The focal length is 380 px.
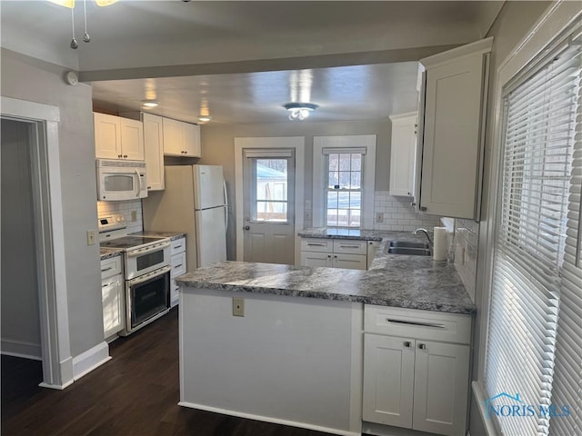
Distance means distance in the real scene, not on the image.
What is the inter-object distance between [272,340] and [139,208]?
302cm

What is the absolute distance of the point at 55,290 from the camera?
2.64 m

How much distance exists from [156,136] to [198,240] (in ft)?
4.19

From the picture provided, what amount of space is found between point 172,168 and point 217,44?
7.55ft

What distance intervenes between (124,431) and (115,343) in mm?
1345

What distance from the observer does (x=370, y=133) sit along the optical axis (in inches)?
183

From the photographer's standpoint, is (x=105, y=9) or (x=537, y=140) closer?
(x=537, y=140)

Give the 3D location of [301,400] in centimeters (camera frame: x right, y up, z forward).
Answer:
(6, -108, 223)

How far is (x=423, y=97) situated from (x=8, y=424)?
3.15m

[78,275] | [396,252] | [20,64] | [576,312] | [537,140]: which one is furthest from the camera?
[396,252]

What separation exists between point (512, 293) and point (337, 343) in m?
1.05

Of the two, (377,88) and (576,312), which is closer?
(576,312)

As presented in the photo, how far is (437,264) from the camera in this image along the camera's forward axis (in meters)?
2.87

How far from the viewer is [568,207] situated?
3.02 feet

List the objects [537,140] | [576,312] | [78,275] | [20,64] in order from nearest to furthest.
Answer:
[576,312] → [537,140] → [20,64] → [78,275]

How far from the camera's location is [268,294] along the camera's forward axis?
2211 mm

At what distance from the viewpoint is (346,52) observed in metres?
2.24

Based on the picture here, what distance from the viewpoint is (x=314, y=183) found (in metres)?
4.91

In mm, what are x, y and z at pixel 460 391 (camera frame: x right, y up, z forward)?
(889, -908, 1974)

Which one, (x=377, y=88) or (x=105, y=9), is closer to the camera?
(x=105, y=9)

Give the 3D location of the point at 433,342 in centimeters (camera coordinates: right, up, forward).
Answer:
(75, -66, 199)

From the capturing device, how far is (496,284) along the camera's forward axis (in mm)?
1575

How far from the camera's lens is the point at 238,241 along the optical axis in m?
5.27
